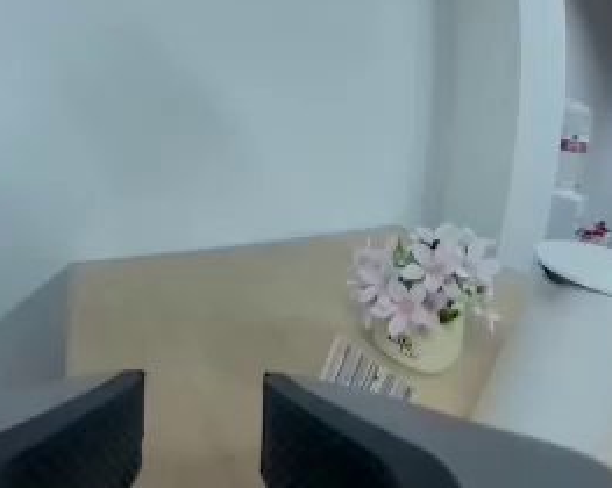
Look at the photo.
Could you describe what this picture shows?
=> A dark two-fingered gripper reaches over a light wooden surface holding a small pale pot of pink and white flowers and a striped flat item, with pale walls behind.
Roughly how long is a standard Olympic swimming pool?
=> 50 metres
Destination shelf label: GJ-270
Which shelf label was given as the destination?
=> GJ-270
How much is the distance from the point at x=233, y=312 to the point at x=366, y=370? Reply in plain English.
=> The 3D distance between the point at x=233, y=312 and the point at x=366, y=370 comes to 13 inches.
I'm checking: the point at x=366, y=370 further than 20 inches from the camera? Answer yes or no.
=> No
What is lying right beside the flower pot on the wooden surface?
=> A flat, pale item with dark stripes lies next to the pot.
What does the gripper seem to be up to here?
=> It seems to be hovering open over the tabletop, perhaps about to pick something up.
